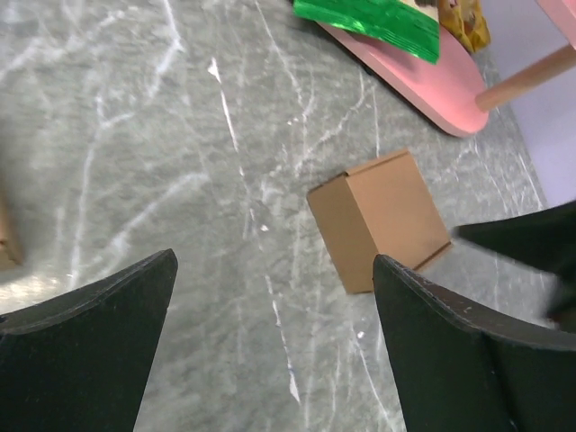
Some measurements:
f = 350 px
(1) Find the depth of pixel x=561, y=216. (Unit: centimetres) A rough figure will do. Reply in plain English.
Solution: Pixel x=561, y=216 sits 23 centimetres from the camera.
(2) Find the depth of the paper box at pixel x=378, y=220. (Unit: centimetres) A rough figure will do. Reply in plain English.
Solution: The paper box at pixel x=378, y=220 sits 31 centimetres from the camera.
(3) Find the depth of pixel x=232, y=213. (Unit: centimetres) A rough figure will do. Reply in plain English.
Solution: Pixel x=232, y=213 sits 31 centimetres from the camera.
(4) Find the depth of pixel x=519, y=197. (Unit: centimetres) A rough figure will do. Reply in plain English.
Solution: Pixel x=519, y=197 sits 59 centimetres from the camera.
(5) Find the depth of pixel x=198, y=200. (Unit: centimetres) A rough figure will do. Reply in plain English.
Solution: Pixel x=198, y=200 sits 30 centimetres from the camera.
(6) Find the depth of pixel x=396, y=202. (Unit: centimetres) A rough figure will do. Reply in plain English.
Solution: Pixel x=396, y=202 sits 33 centimetres from the camera.
